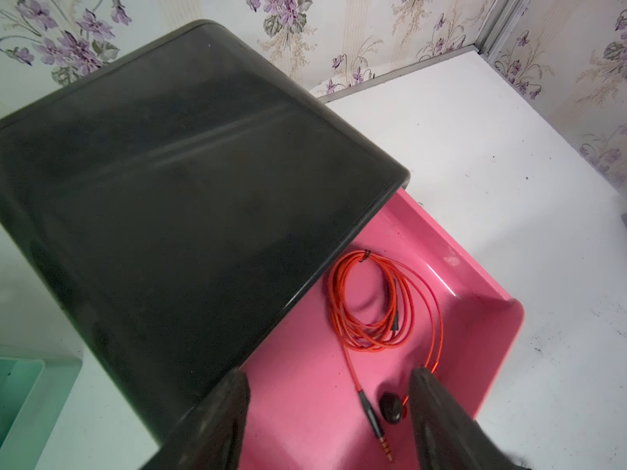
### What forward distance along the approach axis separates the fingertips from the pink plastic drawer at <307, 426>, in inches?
1.1 in

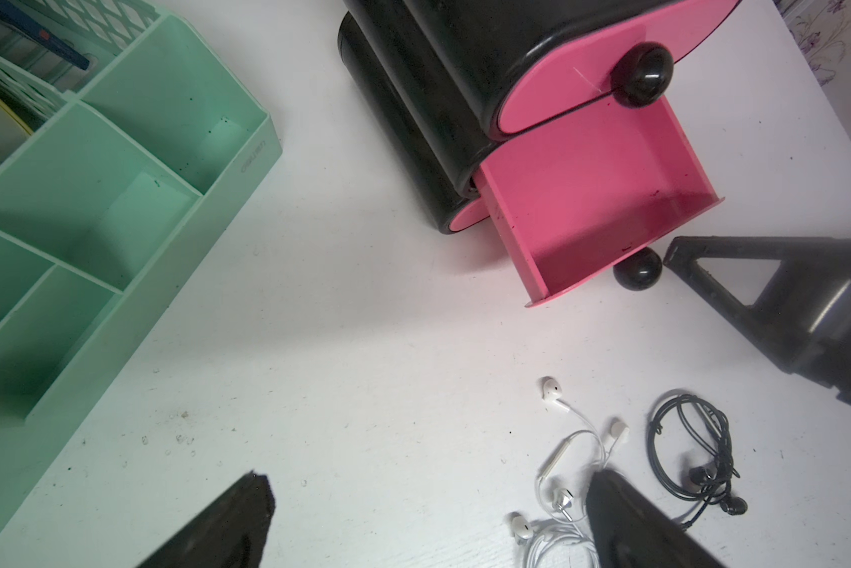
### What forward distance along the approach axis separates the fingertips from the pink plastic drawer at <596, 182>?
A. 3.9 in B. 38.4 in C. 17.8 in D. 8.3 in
D

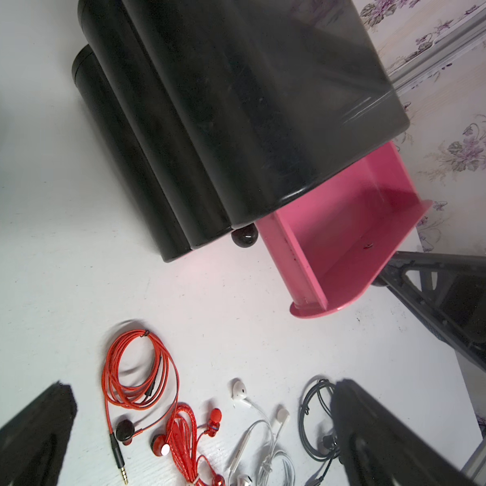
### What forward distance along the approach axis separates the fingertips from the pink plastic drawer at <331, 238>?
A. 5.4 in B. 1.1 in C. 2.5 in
A

